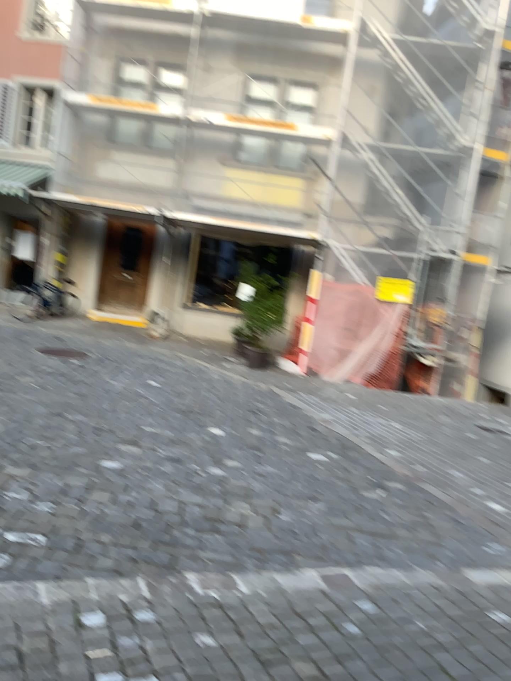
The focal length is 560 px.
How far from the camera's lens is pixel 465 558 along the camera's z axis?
3562 mm

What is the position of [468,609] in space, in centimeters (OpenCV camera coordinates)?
(110, 143, 291)

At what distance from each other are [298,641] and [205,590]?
0.51 metres

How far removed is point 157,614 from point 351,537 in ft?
5.23

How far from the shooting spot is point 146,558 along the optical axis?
2.88m

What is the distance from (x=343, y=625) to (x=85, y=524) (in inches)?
58.2

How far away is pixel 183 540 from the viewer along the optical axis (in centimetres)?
316

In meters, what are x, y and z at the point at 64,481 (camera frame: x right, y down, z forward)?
(-1.24, 0.96, 3.66)

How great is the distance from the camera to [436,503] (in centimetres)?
455

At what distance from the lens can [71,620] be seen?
228 centimetres

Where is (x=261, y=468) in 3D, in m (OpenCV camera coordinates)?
(0.05, 1.12, 4.67)

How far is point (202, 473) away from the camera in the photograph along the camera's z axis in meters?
4.29

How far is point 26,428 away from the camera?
4559 mm

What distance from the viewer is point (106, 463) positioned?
4.12 m

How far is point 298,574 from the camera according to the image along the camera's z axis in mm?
2992
